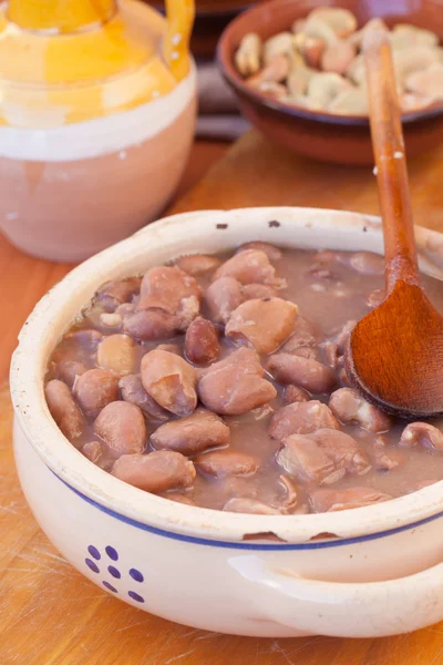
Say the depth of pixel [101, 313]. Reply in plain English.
Approximately 49.6 cm.
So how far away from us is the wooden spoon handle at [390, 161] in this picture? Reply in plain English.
The wooden spoon handle at [390, 161] sits about 51.8 cm away.
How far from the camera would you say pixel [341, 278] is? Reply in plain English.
The depth is 51.5 cm.
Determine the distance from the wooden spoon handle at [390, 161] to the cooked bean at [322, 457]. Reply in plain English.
About 14.1 cm apart.
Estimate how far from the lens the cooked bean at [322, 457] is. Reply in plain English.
The camera is 42.9 cm from the cooked bean at [322, 457].
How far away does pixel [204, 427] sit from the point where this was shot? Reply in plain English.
Roughly 43.9 cm.
